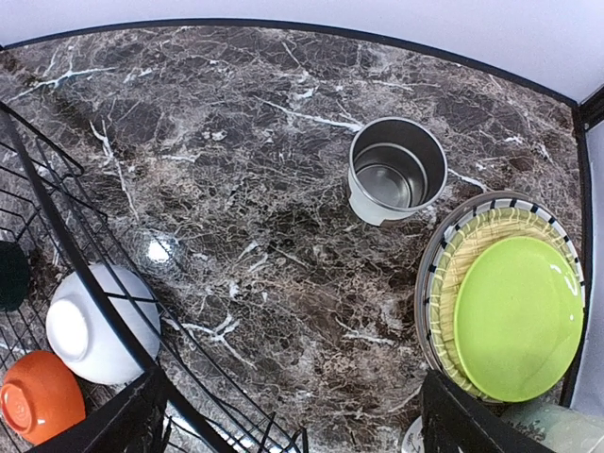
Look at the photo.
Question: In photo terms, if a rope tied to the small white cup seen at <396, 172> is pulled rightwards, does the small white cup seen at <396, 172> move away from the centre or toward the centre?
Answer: away from the centre

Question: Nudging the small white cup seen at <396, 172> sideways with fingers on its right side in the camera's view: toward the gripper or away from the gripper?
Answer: toward the gripper

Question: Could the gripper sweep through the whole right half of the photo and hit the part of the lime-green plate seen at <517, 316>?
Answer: yes

